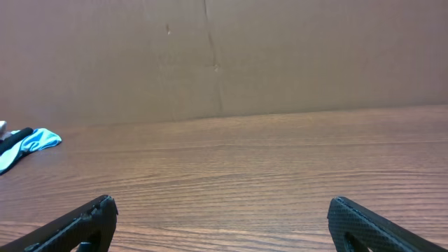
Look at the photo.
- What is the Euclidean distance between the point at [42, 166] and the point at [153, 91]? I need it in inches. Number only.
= 12.5
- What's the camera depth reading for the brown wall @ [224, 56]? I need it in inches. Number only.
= 22.8
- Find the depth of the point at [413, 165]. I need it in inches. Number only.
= 14.6
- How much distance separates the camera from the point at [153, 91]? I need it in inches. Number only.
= 25.3
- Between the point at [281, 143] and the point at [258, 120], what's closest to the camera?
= point at [281, 143]
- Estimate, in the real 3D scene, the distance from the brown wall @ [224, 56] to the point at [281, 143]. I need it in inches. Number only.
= 10.4
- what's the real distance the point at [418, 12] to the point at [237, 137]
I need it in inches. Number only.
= 19.0
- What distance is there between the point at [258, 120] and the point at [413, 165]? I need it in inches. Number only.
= 12.9
